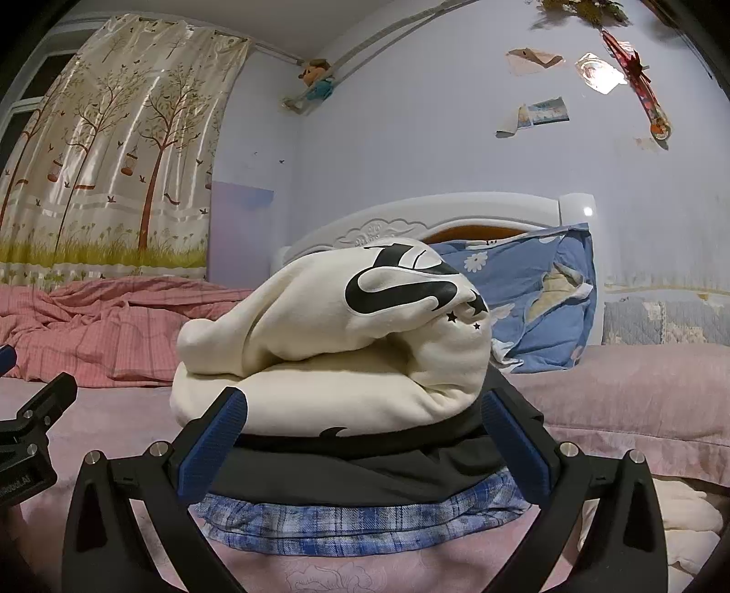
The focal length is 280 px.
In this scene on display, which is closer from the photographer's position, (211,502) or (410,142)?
(211,502)

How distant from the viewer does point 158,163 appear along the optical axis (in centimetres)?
92.9

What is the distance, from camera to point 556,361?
0.33 meters

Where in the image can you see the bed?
(616, 411)

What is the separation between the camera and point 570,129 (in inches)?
20.05

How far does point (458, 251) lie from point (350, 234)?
0.50 metres

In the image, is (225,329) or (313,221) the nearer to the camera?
(225,329)

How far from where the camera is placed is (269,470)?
16.8 centimetres

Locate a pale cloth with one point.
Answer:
[680,507]

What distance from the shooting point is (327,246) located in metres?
1.16

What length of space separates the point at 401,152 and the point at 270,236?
85.6 centimetres

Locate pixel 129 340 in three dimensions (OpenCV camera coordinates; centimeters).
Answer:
(-52.8, 7.4, 46.5)

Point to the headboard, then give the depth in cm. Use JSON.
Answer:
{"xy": [411, 224], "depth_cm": 86.4}

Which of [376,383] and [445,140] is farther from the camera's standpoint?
[445,140]

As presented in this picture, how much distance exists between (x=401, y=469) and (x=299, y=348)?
11.3cm

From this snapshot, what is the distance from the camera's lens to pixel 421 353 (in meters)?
0.18

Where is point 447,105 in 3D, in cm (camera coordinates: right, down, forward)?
(30.6, -73.8, 79.8)

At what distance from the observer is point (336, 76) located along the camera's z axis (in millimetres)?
1234

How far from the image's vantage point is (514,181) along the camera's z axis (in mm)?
655

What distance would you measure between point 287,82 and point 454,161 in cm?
149.9
